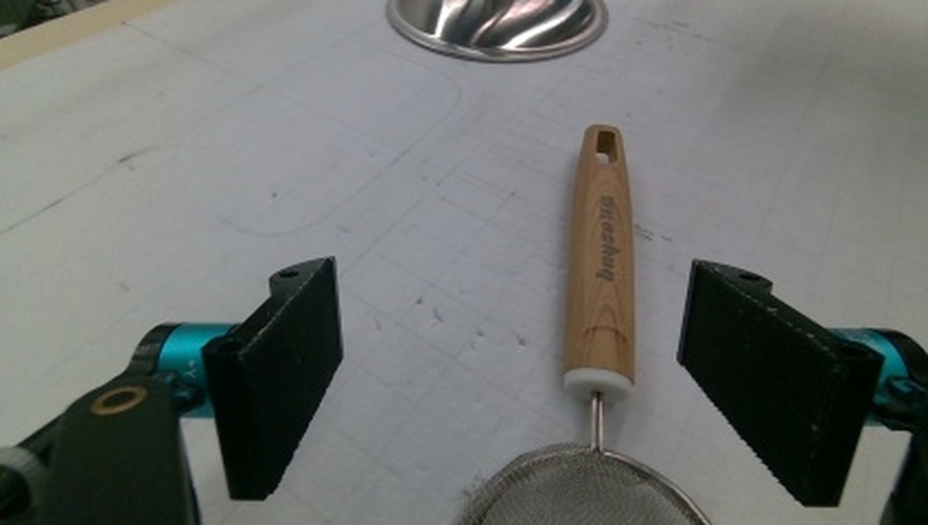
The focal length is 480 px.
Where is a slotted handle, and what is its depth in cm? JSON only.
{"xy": [600, 274], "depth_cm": 15.7}
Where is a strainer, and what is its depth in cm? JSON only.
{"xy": [567, 484], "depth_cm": 12.7}
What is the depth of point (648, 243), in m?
0.191
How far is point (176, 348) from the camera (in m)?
0.074
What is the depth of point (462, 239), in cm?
19.1
